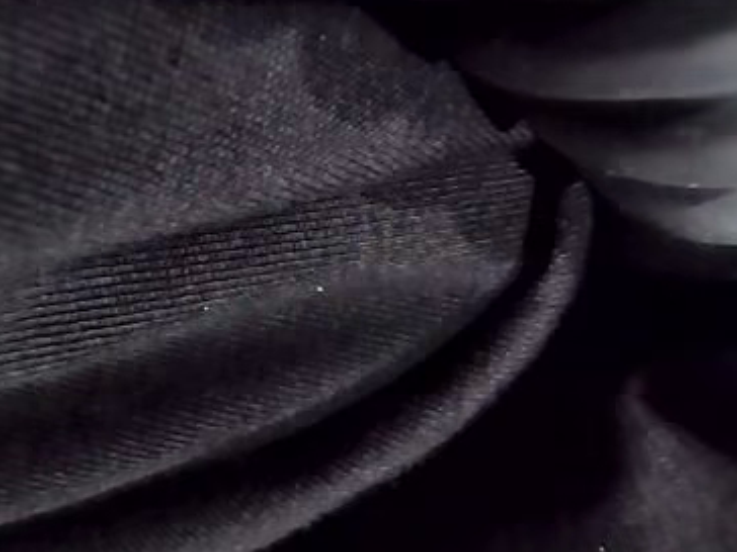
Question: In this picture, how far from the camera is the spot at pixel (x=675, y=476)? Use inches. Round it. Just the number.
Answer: 3

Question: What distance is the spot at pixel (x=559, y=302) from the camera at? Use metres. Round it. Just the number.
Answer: 0.08

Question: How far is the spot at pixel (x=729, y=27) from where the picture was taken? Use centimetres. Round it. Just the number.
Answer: 5

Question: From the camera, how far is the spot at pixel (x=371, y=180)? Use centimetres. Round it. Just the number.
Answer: 6

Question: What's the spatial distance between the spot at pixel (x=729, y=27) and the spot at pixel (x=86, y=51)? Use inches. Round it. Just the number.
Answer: 2

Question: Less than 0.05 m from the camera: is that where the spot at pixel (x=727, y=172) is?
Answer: No.

